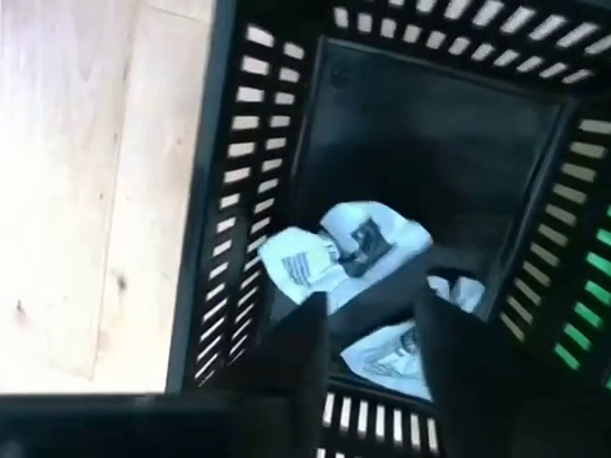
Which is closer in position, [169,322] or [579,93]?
[579,93]

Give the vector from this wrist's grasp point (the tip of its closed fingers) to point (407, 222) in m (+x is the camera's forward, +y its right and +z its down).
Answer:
(0.023, 0.016, -0.023)

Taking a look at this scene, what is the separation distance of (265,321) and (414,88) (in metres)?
0.099

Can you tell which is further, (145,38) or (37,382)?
(37,382)

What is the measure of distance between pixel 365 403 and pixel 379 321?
3.7cm

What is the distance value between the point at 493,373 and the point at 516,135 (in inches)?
3.49

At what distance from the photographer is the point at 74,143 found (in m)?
0.152

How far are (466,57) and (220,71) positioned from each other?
7.2 centimetres

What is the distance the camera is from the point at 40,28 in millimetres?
141

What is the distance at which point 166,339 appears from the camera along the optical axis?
0.172 meters

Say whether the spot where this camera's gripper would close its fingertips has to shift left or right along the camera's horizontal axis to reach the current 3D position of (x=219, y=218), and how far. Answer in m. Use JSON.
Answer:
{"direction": "left", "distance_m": 0.039}

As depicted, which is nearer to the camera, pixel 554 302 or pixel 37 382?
pixel 554 302

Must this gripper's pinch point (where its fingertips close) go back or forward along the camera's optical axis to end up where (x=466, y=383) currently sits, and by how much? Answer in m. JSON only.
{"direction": "back", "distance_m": 0.035}

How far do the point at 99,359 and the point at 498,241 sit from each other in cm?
16.8

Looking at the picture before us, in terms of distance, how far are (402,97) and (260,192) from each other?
53 millimetres

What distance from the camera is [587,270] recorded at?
105 millimetres

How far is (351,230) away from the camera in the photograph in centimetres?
12.7

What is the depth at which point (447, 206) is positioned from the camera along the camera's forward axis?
0.135m

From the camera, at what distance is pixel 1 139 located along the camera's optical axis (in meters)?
0.156

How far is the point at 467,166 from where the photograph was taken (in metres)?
0.130

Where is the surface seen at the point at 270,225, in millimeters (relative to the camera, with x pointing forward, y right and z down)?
(139, -11, -1)

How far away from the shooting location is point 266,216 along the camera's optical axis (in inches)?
5.30

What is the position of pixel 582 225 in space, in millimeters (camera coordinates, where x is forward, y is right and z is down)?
(110, 77, -1)

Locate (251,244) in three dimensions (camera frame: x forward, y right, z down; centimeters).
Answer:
(13.0, -1.7, 0.5)

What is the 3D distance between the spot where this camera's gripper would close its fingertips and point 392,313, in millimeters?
38
